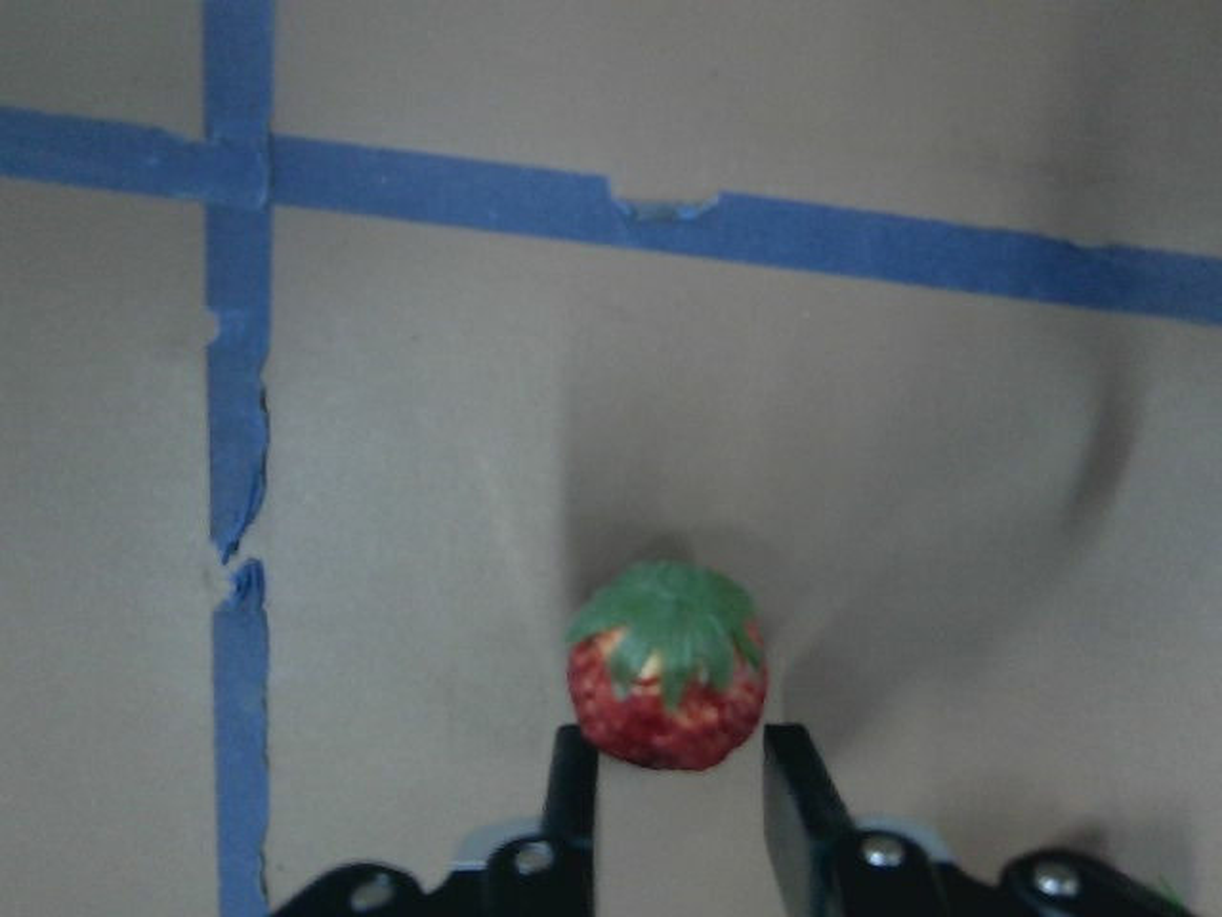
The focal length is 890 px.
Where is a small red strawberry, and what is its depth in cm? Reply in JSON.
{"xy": [669, 677], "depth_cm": 13.8}
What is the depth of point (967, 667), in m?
0.157
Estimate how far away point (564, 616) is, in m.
0.154
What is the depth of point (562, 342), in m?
0.139
